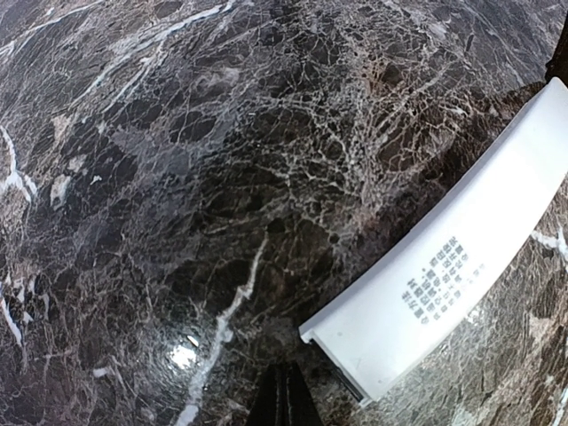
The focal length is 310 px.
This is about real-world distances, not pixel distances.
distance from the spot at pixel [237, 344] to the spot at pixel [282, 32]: 13.4 centimeters
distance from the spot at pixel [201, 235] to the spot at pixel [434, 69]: 12.5 centimeters
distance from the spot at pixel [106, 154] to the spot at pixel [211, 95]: 5.3 centimeters
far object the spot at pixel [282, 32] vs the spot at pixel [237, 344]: the spot at pixel [282, 32]
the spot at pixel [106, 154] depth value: 11.7 centimeters
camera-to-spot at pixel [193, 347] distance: 10.0 centimeters
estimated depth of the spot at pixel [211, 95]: 12.0 centimeters
